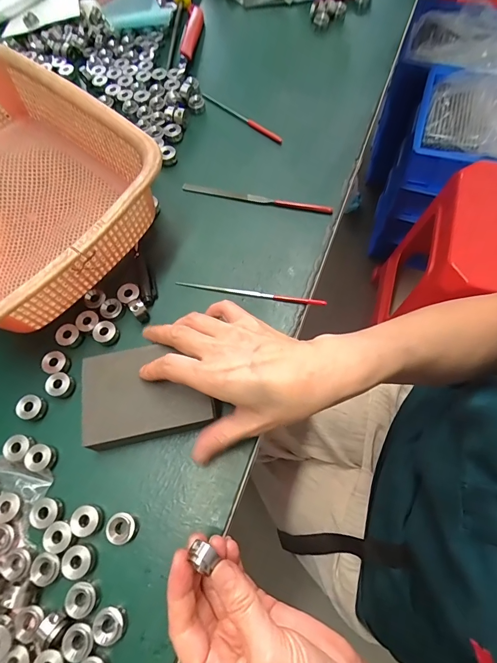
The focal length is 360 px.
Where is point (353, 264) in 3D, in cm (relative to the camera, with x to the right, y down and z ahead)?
(32.1, -20.5, 111.4)

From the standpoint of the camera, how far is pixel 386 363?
25.1 cm

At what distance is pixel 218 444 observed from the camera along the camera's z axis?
0.256 meters

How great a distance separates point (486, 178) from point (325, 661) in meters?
0.799

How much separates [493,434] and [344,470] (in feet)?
0.931

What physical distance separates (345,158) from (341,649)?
0.514 m

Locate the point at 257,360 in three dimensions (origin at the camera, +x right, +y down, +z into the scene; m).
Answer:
(0.006, 0.019, 0.239)

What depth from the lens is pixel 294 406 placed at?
233mm

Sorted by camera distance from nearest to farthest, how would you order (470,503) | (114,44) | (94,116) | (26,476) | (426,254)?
(470,503), (26,476), (94,116), (114,44), (426,254)

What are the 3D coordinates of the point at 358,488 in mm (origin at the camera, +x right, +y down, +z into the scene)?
(129, 184, 426)

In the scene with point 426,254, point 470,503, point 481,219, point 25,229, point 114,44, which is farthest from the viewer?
point 426,254

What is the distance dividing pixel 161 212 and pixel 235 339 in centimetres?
19.5

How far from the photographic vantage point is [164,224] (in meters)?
0.368

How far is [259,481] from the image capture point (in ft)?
1.579

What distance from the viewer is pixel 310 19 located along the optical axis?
48.0cm

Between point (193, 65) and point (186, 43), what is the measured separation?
0.027m

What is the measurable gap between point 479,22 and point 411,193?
0.440 m

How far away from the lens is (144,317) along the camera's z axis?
32.1 cm

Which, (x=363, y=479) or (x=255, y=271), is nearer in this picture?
(x=255, y=271)

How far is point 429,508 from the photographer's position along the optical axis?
0.280 meters

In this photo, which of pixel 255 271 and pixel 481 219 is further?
pixel 481 219

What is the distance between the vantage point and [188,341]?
0.861 feet

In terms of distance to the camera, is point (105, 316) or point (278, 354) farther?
point (105, 316)
